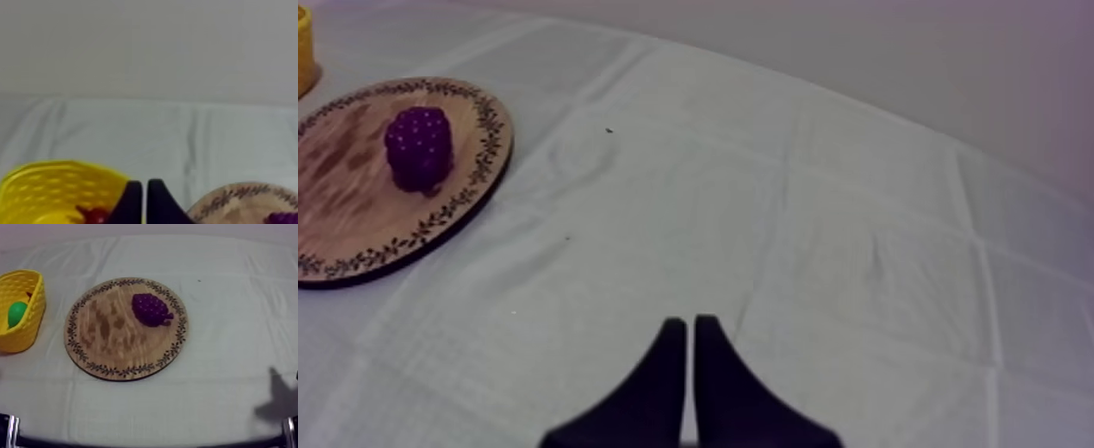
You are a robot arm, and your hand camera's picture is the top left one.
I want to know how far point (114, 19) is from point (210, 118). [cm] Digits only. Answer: 31.7
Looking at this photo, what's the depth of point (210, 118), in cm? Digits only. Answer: 73.8
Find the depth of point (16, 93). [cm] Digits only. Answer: 70.9
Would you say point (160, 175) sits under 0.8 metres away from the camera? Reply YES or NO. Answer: YES.
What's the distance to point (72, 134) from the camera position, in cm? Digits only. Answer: 64.3
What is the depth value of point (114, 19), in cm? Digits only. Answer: 63.1
